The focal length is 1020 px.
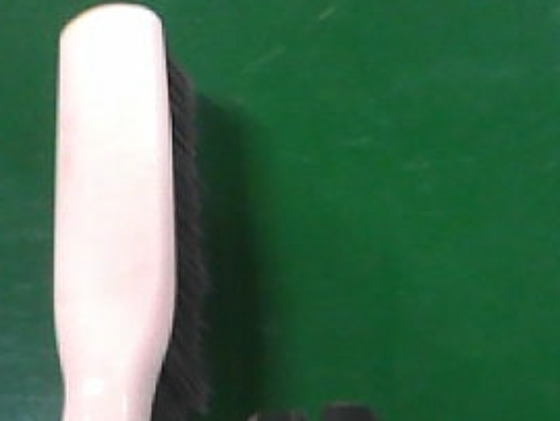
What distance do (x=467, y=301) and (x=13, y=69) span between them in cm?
21.9

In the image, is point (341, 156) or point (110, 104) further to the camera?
point (341, 156)

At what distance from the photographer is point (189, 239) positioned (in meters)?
0.370

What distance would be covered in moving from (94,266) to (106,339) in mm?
26

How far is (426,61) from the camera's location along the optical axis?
1.335 feet

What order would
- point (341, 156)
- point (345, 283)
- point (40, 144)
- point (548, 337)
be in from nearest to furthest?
point (548, 337), point (345, 283), point (341, 156), point (40, 144)

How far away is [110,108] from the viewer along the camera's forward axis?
0.343 metres

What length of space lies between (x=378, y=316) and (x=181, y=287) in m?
0.069

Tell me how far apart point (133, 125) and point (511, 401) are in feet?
0.495

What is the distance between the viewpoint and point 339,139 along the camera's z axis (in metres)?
0.392

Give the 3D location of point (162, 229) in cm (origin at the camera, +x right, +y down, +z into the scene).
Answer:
(-3.6, 0.6, 31.5)

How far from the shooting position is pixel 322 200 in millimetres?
377

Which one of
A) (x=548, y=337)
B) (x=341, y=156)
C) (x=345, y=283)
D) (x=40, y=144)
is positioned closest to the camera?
(x=548, y=337)

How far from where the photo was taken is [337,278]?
0.358 m

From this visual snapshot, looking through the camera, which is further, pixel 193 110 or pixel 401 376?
pixel 193 110

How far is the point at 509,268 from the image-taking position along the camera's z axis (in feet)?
1.147

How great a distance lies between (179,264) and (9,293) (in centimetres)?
6.6

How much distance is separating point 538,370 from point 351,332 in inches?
2.45

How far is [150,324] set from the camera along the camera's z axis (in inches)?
11.64

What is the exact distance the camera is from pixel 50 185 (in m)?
0.401

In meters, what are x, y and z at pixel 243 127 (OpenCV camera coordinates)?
(-0.014, -0.033, 0.402)

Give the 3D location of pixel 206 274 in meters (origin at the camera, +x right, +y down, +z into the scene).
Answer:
(-0.026, 0.023, 0.366)
